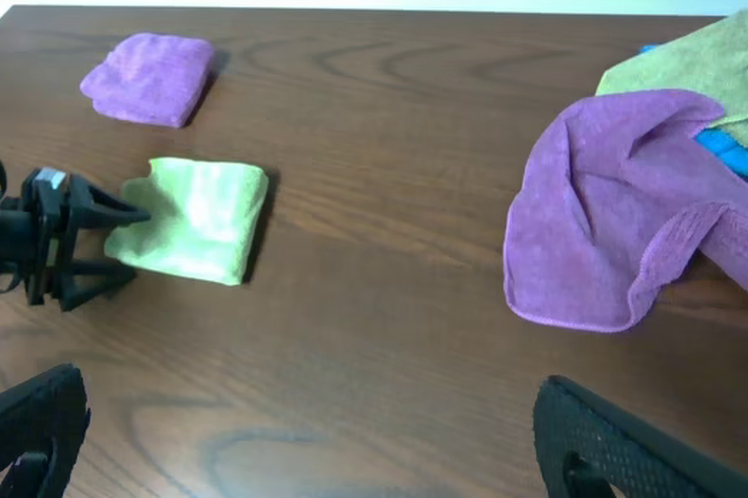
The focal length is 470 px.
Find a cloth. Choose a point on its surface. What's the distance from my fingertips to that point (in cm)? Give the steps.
Where the fingertips would meet: at (306, 408), depth ≈ 9.5 cm
Cloth: at (624, 213), depth ≈ 39.4 cm
Ahead = object depth - fingertip depth = 39.4 - 9.5 = 29.9 cm
Right of the fingertips ≈ 27.2 cm
Down from the fingertips ≈ -5.6 cm
Distance = sqrt(ahead^2 + right^2 + down^2) = sqrt(29.9^2 + 27.2^2 + (-5.6)^2) = 40.8 cm
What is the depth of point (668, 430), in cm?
31.9
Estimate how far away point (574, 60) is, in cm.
49.6
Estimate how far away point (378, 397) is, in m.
0.378
